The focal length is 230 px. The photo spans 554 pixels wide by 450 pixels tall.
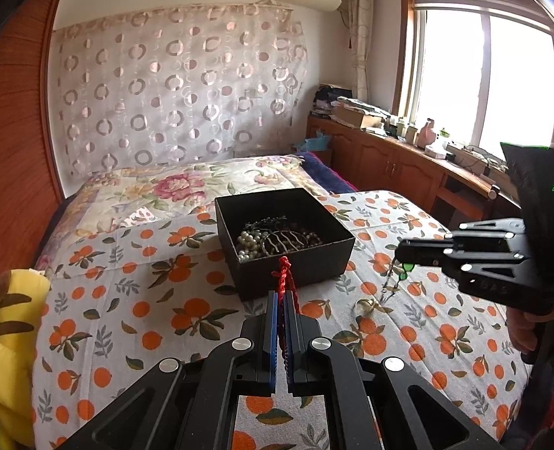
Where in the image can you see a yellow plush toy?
(7, 323)

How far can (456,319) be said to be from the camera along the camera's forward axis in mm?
210

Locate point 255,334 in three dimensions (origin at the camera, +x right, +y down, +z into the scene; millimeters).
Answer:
(-9, 44, 86)

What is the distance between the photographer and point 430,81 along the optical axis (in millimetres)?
1379

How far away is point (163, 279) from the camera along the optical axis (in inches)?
9.61

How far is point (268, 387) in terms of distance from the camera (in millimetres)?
62

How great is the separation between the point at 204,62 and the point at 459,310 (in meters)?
2.18

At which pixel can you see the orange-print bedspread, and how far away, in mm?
(148, 323), 192 mm

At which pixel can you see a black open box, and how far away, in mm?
(319, 266), 241 mm

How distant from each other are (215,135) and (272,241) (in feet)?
6.41

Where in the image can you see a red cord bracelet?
(286, 270)

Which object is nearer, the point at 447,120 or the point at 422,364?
the point at 422,364

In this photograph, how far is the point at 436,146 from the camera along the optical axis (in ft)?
4.03

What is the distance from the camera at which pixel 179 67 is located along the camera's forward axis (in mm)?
1492

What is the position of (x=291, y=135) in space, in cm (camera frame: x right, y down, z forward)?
(14.6, -90.8, 223.0)

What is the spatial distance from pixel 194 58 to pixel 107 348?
2094mm

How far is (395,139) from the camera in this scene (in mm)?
1519

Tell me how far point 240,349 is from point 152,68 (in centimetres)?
214.0

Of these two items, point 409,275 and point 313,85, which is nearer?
point 409,275

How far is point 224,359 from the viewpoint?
2.61 inches

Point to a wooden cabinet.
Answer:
(399, 161)

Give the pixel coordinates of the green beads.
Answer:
[406,270]

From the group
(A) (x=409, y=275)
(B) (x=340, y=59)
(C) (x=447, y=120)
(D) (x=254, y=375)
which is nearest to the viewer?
(D) (x=254, y=375)
